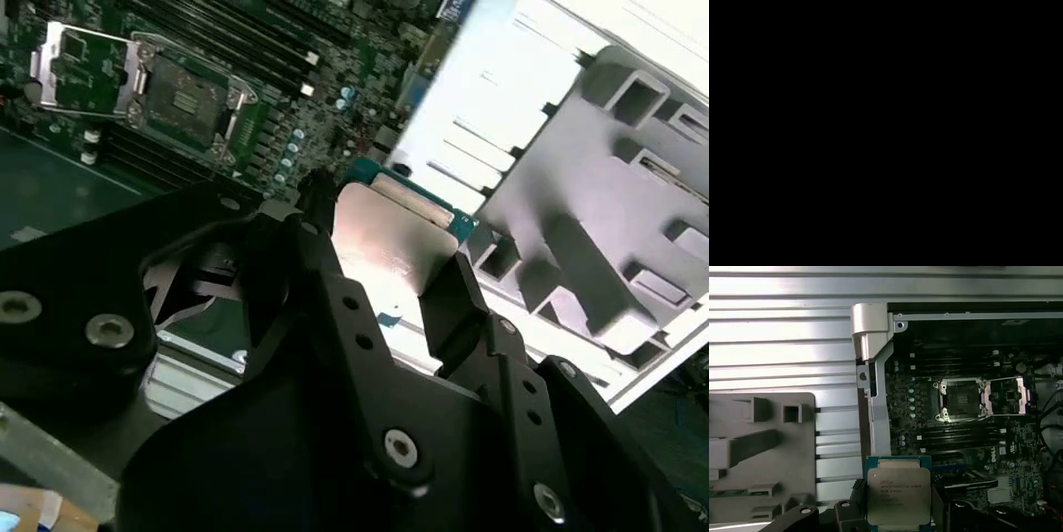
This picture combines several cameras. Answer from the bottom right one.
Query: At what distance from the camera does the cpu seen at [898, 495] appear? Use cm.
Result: Looking through the camera, the cpu seen at [898, 495] is about 14.5cm away.
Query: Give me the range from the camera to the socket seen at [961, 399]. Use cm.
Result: Looking through the camera, the socket seen at [961, 399] is about 38.0cm away.
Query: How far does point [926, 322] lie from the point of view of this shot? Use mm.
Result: Measured from the camera, point [926, 322] is 235mm away.
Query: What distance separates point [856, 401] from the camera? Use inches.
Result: Looking through the camera, point [856, 401] is about 15.1in away.
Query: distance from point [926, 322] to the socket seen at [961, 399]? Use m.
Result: Going straight from point [926, 322] to the socket seen at [961, 399] covers 0.188m.
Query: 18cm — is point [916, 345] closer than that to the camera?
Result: No.
